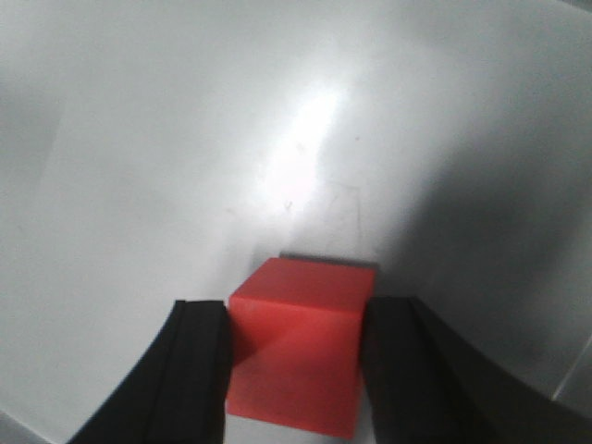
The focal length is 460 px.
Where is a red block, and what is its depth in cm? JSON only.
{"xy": [297, 312], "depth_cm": 11.1}
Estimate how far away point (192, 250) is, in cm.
17.2
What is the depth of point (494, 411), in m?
0.072
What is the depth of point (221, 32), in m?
0.163
